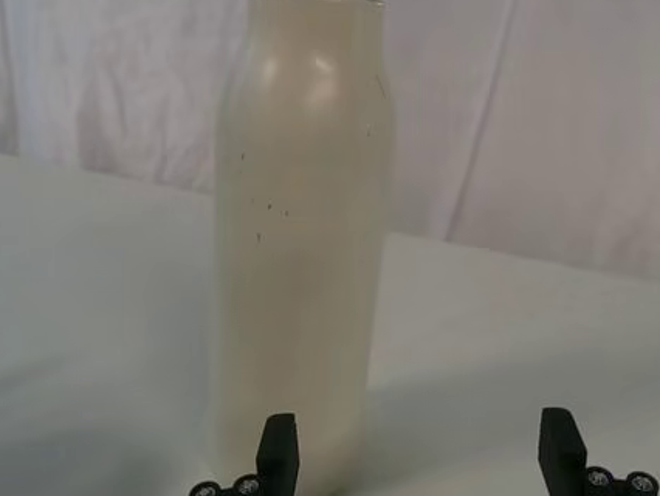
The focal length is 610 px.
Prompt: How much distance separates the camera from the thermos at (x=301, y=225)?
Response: The camera is 8 in from the thermos at (x=301, y=225).

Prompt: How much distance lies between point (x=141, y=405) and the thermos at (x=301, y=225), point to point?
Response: They're about 7 in apart.

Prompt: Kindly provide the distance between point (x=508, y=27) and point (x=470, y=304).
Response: 10 in or so.

